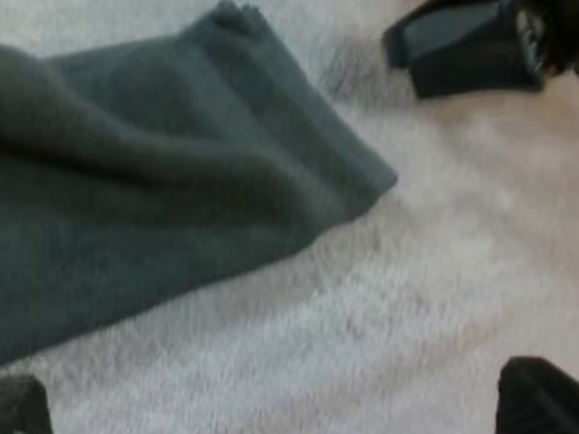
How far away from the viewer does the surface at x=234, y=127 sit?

approx. 456 millimeters

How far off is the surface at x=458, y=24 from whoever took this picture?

approx. 462 millimeters

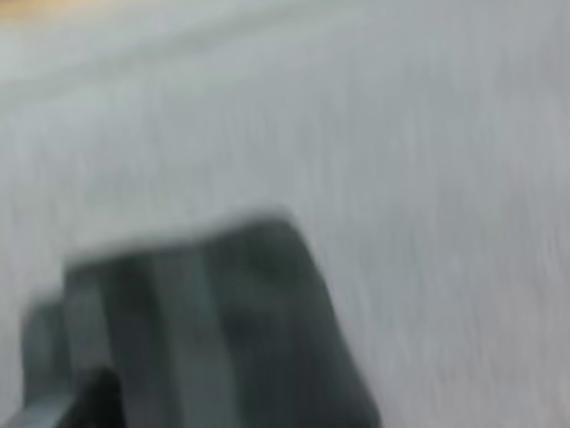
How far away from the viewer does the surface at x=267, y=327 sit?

approx. 439 millimeters

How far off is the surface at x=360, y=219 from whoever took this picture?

approx. 532 millimeters

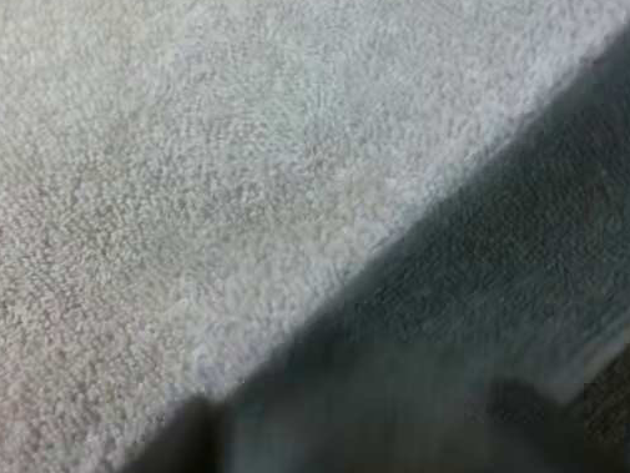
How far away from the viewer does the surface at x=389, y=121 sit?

approx. 200 millimeters

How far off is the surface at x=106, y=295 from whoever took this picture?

approx. 189 millimeters

